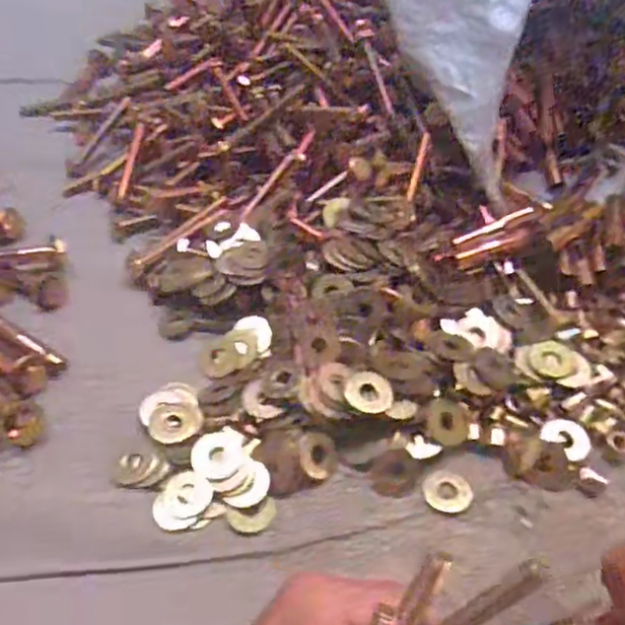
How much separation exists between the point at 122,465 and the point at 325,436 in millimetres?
90

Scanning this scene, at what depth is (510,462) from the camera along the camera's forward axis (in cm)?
29.3

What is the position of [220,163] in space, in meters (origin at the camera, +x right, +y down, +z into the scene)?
(-0.057, -0.092, 0.409)

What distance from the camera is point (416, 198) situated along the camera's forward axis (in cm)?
36.2

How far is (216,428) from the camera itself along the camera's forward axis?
29.8 centimetres

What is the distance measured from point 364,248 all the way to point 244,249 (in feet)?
0.213

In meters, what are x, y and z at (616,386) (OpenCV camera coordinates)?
(0.144, 0.035, 0.314)

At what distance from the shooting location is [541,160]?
39.3cm

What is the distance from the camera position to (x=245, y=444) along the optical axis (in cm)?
29.3

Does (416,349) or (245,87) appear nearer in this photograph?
(416,349)

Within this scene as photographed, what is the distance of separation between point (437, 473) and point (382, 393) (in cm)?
4.3

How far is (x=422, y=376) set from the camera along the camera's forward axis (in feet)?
0.988

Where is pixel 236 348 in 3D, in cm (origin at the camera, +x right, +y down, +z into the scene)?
(-3.8, 1.8, 33.3)

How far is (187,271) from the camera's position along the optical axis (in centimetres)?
35.1

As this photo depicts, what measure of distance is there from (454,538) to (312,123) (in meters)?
0.241

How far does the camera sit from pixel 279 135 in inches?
15.45

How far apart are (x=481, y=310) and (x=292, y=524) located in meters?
0.141

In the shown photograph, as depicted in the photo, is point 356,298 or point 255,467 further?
point 356,298

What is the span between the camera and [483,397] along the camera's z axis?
1.007 ft

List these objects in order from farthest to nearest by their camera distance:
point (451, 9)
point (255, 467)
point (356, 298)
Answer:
point (451, 9) > point (356, 298) > point (255, 467)

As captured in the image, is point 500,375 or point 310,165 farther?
point 310,165

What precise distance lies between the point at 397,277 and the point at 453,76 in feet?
0.378

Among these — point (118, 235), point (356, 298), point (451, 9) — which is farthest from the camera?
point (118, 235)
